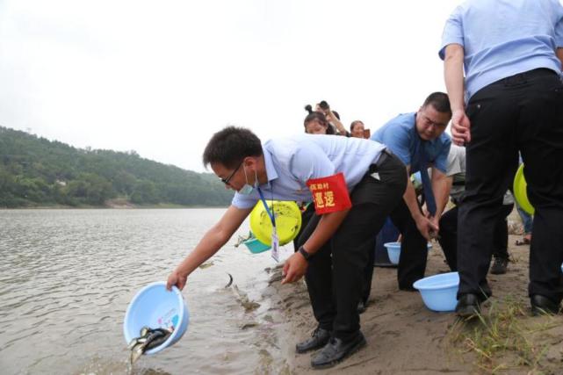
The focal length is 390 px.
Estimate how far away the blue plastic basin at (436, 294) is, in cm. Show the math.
Opposite edges: (413, 286), (458, 286)
True size ≈ 27.0 cm
Size in pixels = 458 - 413 = 45 px
Depth = focal length · true size / size in pixels = 390 · 27.0 / 45 = 234.0 cm
